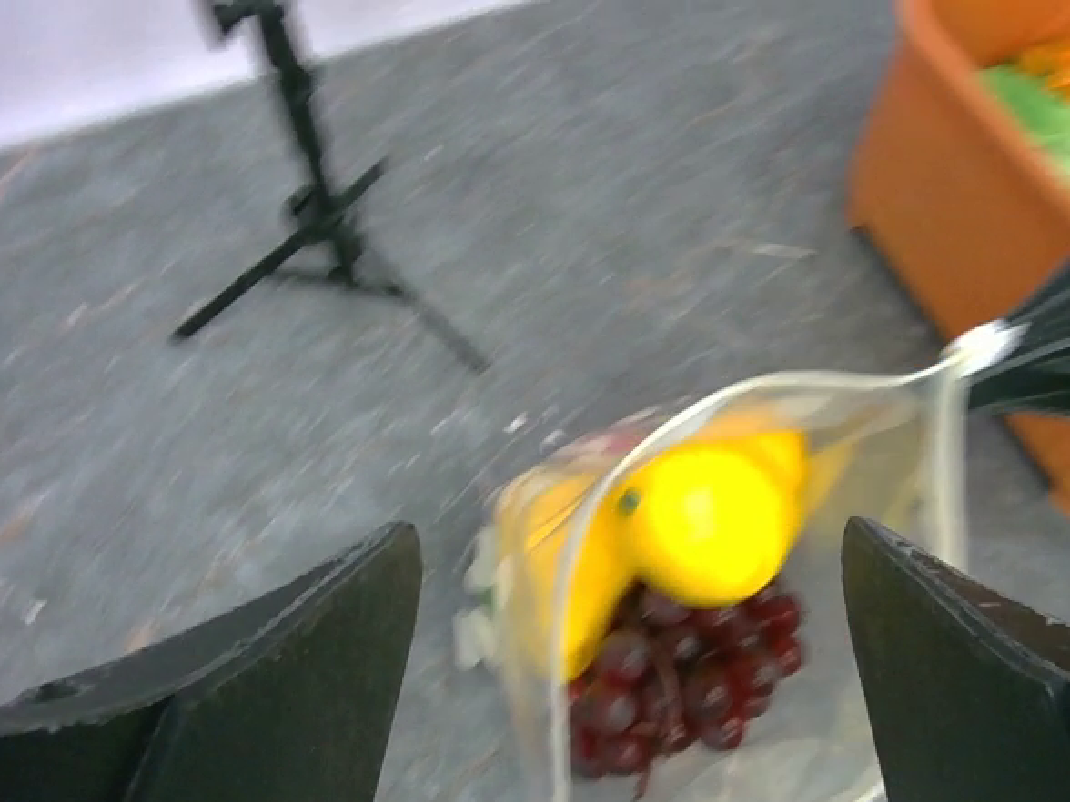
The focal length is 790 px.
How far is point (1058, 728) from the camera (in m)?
0.074
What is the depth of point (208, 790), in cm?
7.6
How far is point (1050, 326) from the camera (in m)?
0.239
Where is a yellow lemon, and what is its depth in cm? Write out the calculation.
Position in the image: (708, 513)
Endpoints: (643, 466), (767, 581)
Size in the image = √((767 − 643)² + (581 − 466)²) = 169 px
Physical size ≈ 5.7 cm
Distance = focal length × physical size ÷ size in the image = 790 × 5.7 ÷ 169 = 26.6 cm
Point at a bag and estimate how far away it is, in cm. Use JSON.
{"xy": [879, 422], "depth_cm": 26.1}
